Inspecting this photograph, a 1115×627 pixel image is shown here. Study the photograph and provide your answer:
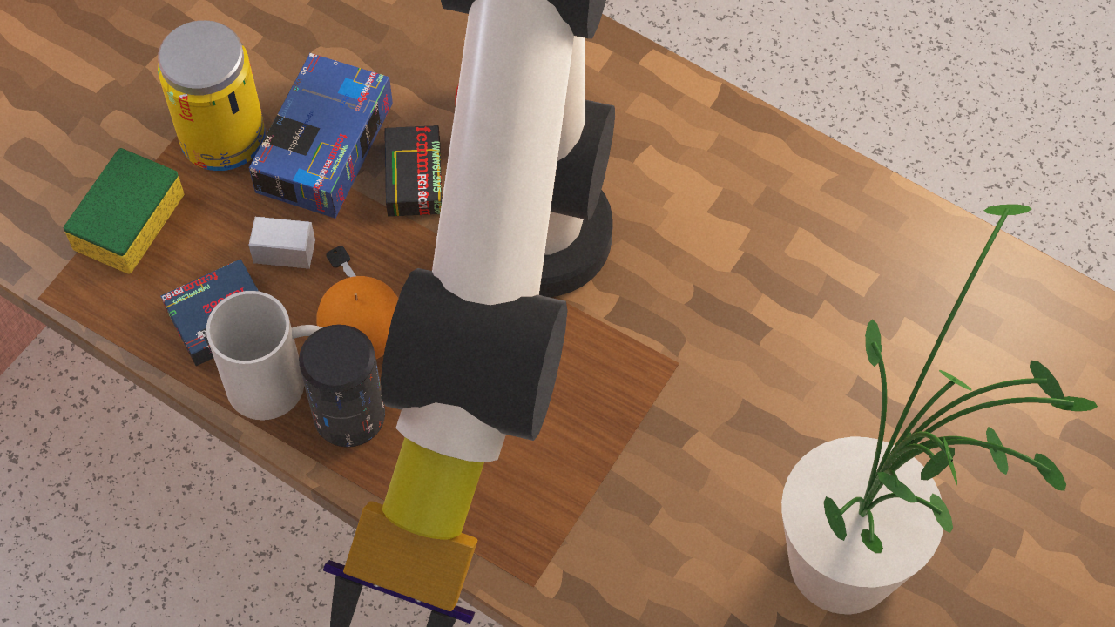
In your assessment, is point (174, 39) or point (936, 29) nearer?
point (174, 39)

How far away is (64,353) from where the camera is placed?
2524 millimetres

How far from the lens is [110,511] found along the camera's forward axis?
2.414 m

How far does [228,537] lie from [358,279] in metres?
0.783

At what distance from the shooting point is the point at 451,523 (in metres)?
1.392

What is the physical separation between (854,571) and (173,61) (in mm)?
780

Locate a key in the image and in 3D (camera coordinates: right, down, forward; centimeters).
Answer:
(341,259), at (-20.9, -5.2, 180.8)

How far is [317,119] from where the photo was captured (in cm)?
183.4

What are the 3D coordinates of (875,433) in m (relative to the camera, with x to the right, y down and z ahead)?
(0.293, 0.110, 1.725)

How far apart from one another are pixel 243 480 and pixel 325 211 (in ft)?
2.327

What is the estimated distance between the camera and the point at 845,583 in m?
1.526

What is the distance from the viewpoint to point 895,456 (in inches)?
56.34

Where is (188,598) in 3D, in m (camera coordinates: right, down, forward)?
(-0.464, 0.359, 2.358)

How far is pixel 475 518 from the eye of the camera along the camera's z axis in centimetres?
168.3

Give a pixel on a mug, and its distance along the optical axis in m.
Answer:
(254,338), 1.735 m

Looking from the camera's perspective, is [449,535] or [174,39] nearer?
[449,535]

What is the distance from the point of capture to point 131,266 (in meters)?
1.795

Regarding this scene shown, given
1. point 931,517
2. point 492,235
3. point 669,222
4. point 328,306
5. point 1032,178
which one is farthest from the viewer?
point 1032,178

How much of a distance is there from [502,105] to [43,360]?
4.389 ft
